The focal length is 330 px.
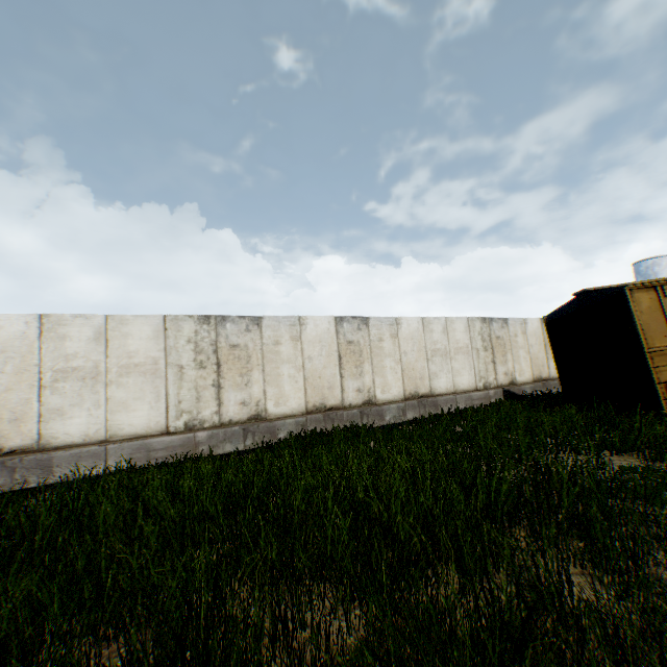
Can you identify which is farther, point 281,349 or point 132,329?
point 281,349

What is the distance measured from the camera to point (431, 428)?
9.41 meters

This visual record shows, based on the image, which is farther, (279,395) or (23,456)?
(279,395)

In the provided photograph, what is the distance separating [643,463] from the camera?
19.2 ft

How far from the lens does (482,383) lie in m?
13.4

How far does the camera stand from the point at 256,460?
21.6ft

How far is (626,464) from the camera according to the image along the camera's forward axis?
18.3 ft

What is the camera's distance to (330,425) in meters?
10.1

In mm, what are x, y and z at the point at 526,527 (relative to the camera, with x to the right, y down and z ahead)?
(2198, 2209, 3791)

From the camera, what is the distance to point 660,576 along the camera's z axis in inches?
110

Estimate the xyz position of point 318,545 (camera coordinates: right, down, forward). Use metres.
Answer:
(-0.16, 2.25, 3.54)

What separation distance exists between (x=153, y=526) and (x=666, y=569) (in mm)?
5327

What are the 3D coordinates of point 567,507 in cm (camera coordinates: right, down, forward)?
(292, 217, 417)

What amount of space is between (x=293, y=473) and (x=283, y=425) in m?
3.72

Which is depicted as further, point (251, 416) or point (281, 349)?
point (281, 349)

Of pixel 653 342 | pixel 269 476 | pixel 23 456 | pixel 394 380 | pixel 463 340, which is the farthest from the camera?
pixel 463 340

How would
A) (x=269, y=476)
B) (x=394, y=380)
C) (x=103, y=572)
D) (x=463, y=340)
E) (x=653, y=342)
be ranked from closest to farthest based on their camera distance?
(x=103, y=572) < (x=269, y=476) < (x=653, y=342) < (x=394, y=380) < (x=463, y=340)

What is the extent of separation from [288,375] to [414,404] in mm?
4742

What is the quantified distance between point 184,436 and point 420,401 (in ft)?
25.1

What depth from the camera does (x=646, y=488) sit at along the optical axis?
468 cm

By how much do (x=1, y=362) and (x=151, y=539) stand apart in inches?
239

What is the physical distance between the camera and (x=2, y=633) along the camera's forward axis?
95.9 inches

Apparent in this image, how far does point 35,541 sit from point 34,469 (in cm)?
383
